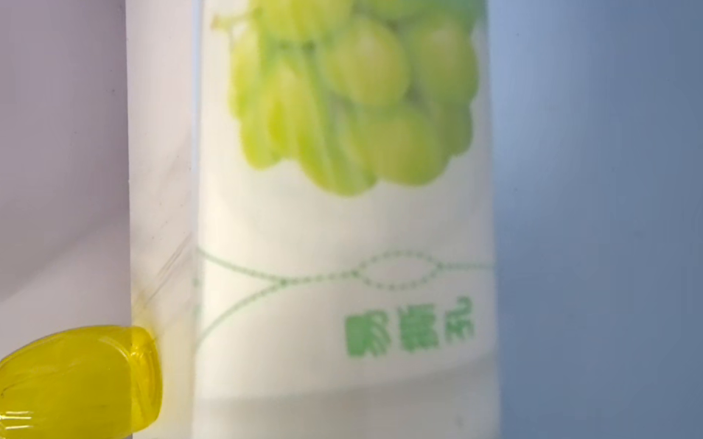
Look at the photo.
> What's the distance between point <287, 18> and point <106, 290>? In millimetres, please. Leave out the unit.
540
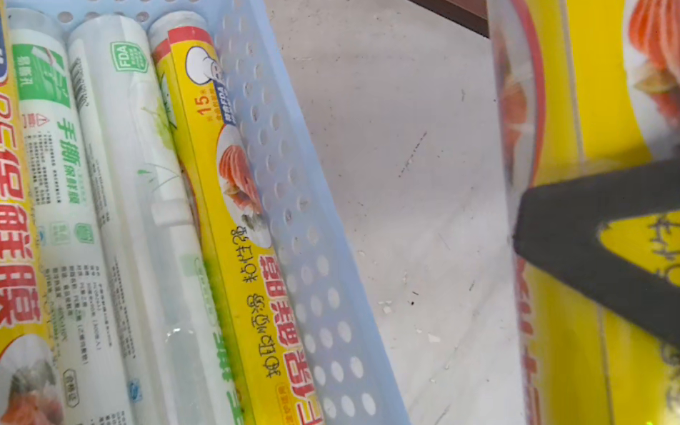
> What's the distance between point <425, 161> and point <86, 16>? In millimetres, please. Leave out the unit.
262
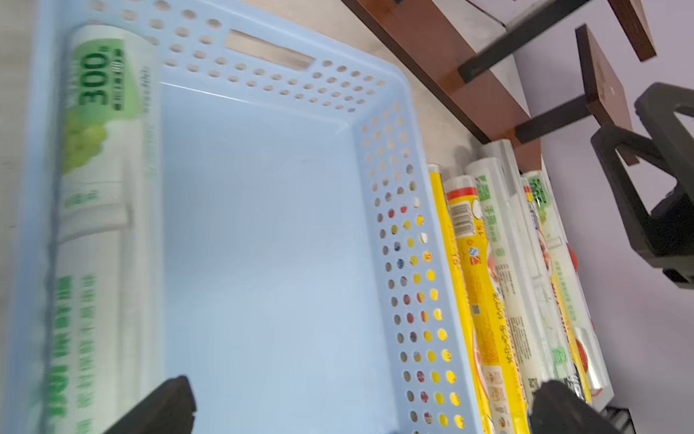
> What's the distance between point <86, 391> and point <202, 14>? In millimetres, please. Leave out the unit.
200
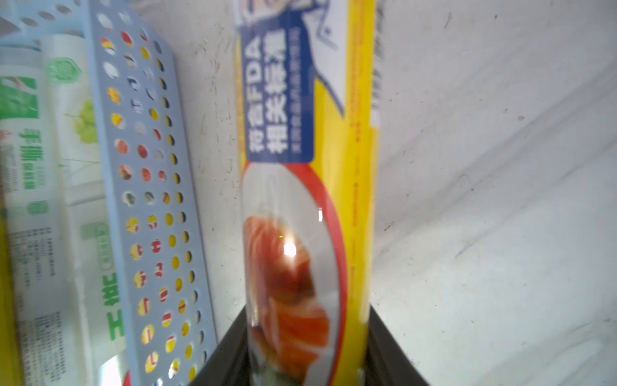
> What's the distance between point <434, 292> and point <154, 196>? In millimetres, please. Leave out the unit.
219
